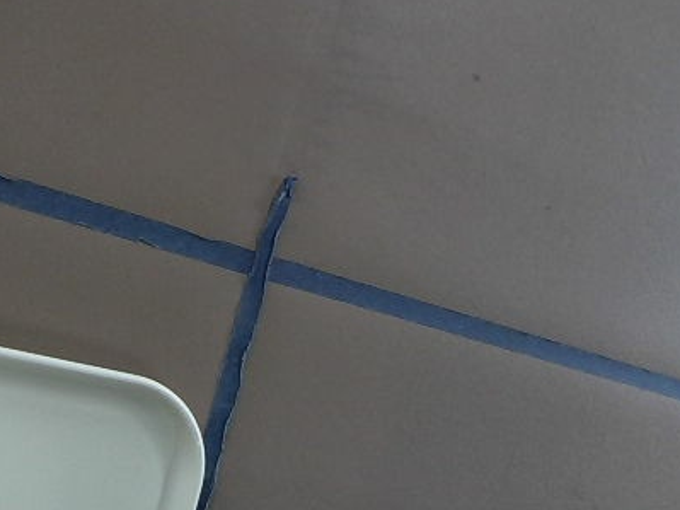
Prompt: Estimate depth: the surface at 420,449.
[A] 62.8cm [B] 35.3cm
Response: B

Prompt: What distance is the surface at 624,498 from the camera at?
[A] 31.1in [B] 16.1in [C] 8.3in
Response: B

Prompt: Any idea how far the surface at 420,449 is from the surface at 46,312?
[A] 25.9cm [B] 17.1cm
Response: B

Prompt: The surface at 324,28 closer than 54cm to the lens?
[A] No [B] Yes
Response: B

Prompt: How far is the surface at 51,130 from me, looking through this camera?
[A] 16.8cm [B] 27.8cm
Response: B

